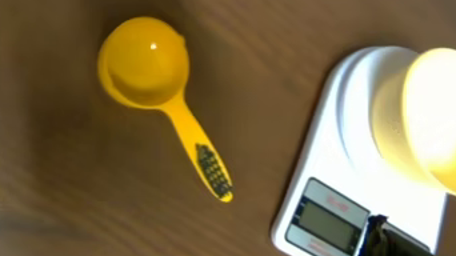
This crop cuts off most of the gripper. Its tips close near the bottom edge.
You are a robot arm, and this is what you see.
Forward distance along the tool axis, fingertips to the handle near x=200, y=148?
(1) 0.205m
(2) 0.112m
1
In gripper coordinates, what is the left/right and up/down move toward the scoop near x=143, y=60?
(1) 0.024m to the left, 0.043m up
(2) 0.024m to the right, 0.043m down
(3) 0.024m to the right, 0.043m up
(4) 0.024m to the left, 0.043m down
4
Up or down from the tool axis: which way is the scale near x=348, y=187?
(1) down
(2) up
1
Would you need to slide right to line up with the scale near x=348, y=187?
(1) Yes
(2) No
1
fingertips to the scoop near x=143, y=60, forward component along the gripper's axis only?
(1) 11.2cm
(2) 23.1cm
2
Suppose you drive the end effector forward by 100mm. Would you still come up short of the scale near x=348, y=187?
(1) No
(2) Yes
2
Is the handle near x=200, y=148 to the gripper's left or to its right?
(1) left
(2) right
2
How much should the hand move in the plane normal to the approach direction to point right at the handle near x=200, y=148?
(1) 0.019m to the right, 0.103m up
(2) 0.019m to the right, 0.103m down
2
